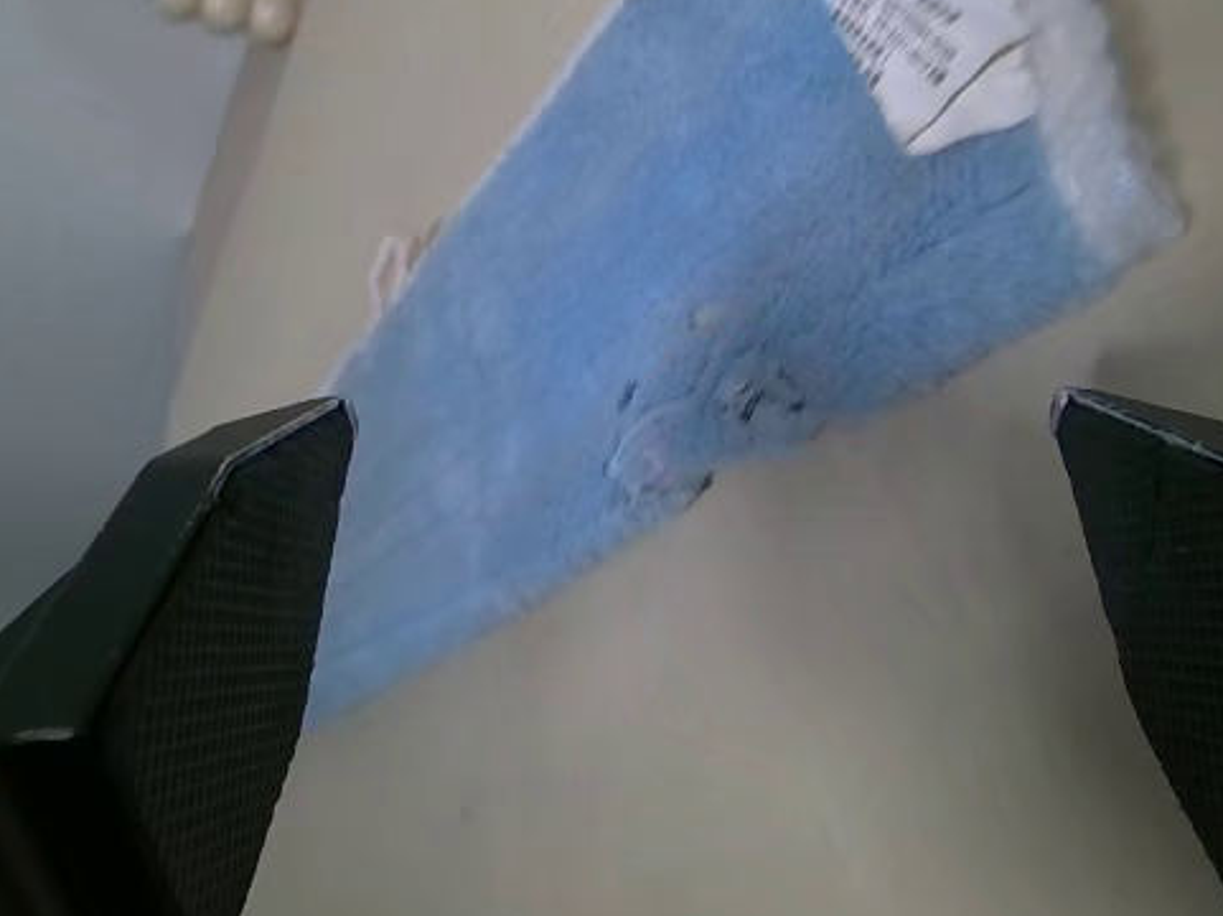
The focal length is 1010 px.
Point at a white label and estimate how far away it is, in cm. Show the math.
Position in the image: (942, 39)
Opposite edges: (854, 63), (1019, 10)
Size in pixels = √((1019 - 854)² + (63 - 10)²) = 173 px
Physical size ≈ 2.3 cm
Depth = focal length · physical size / size in pixels = 1010 · 2.3 / 173 = 13.4 cm
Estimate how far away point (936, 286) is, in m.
0.12
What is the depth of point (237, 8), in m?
0.62
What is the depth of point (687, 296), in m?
0.17
